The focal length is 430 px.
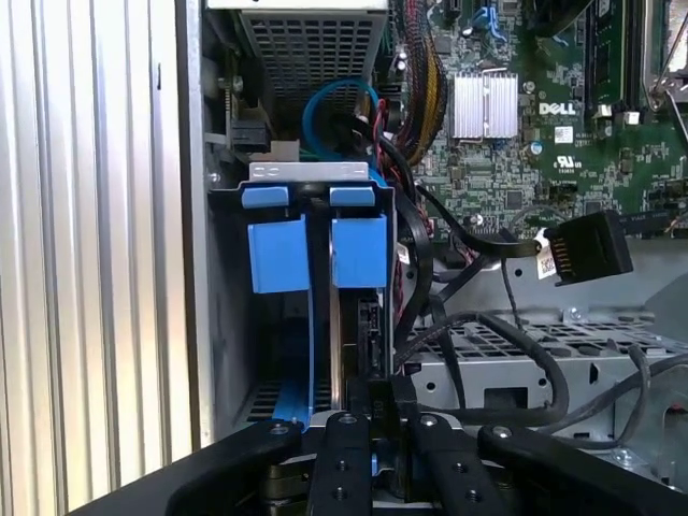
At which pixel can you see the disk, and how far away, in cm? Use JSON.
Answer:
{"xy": [357, 249], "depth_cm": 16.1}

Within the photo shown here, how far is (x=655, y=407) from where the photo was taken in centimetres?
19.8

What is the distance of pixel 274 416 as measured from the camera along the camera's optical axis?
206mm

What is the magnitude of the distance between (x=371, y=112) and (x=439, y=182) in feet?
0.32

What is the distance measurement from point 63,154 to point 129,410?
7.58 inches

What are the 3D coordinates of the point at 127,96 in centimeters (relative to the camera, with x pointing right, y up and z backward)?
(-15.6, 12.0, -30.3)

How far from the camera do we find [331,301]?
16.9cm

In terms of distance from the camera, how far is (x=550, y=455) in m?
0.09

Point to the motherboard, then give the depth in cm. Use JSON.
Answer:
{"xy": [516, 139], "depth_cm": 29.5}

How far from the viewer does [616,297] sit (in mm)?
320

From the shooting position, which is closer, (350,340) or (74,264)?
(350,340)

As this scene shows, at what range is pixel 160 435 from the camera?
318mm

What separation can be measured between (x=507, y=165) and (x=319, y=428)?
0.24 metres

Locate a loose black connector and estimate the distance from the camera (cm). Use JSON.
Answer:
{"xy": [585, 249], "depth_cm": 9.2}

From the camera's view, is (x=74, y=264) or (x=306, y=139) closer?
(x=306, y=139)

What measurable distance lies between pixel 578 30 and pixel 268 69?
0.23 meters

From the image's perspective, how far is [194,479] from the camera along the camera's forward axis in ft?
0.28

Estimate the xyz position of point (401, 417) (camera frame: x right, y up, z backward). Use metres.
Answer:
(0.017, -0.046, -0.126)

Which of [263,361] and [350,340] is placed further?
[263,361]

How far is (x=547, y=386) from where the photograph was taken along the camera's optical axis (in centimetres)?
22.7
